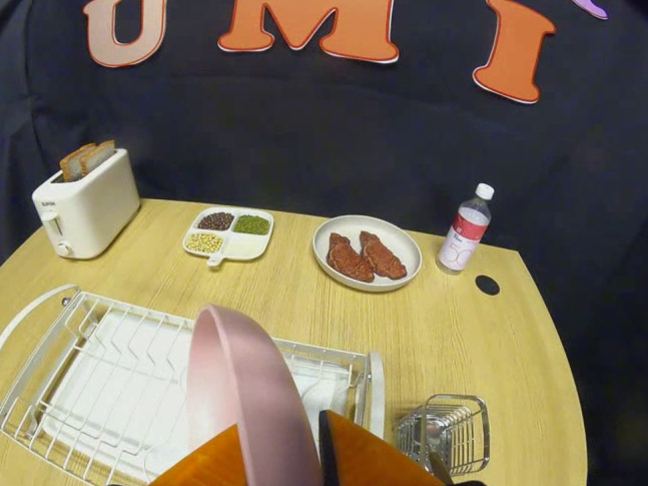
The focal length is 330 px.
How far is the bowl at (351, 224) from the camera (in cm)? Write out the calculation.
Actual span ≈ 19.7 cm
Edges: (313, 236), (418, 270)
Span in pixels = √((418 − 313)² + (270 − 236)²) = 110 px
Distance = focal length × actual span / span in pixels = 330 × 19.7 / 110 = 59.1 cm
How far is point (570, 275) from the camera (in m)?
0.666
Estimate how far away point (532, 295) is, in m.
0.518
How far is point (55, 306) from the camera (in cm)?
43.3
